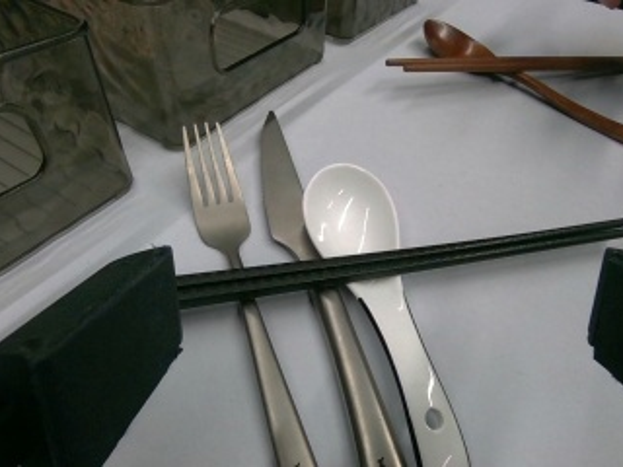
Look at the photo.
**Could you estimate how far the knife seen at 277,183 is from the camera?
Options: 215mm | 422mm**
215mm

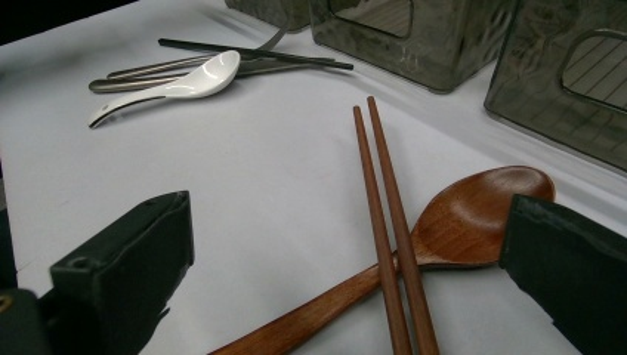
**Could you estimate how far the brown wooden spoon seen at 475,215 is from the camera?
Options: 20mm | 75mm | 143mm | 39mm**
143mm

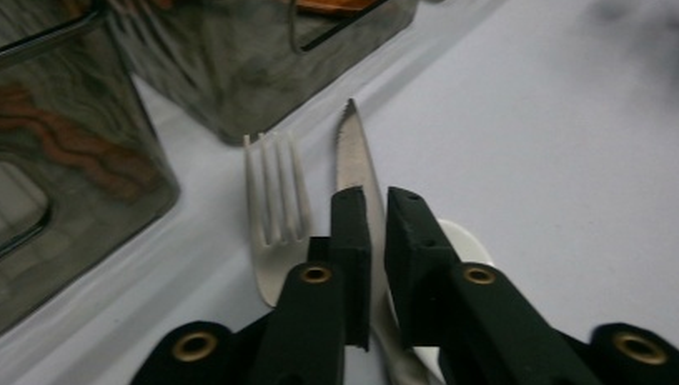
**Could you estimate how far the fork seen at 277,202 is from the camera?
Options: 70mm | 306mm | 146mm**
146mm

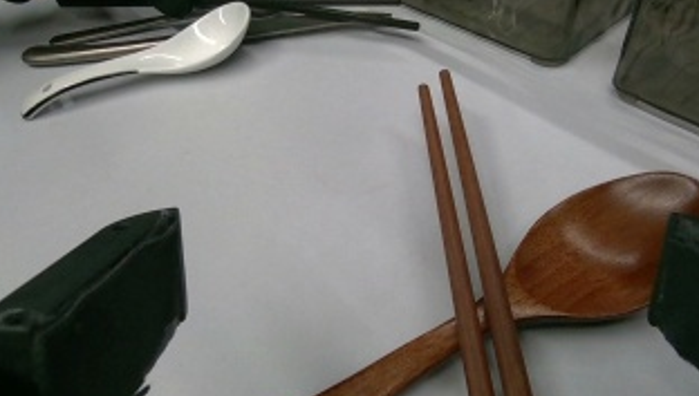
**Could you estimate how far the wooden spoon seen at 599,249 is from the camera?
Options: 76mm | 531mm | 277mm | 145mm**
145mm

